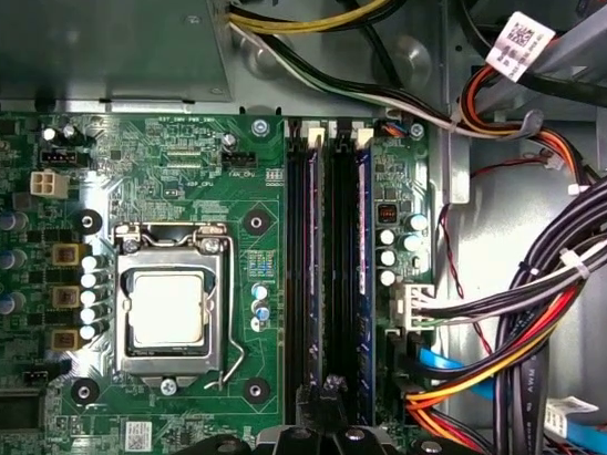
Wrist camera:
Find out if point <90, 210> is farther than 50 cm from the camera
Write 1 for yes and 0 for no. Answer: 0
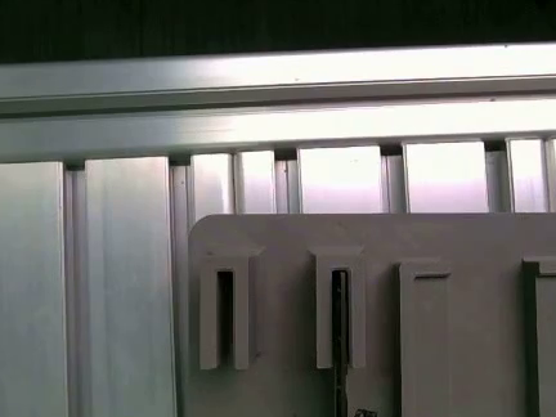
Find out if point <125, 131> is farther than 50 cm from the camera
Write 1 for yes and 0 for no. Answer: 0
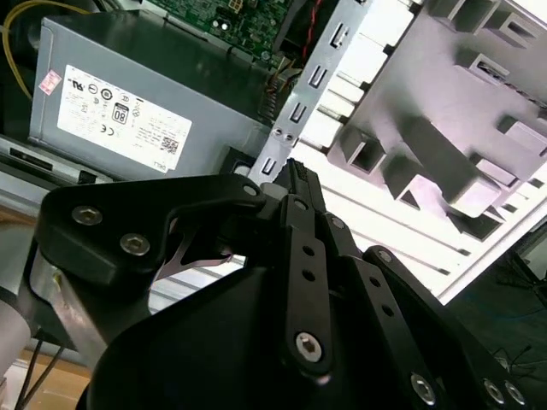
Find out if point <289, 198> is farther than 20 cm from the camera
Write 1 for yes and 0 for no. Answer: 0
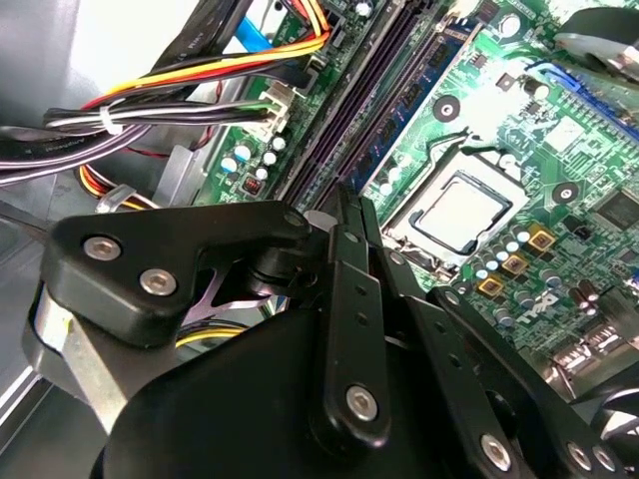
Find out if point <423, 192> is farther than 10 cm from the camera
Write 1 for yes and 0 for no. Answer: 1
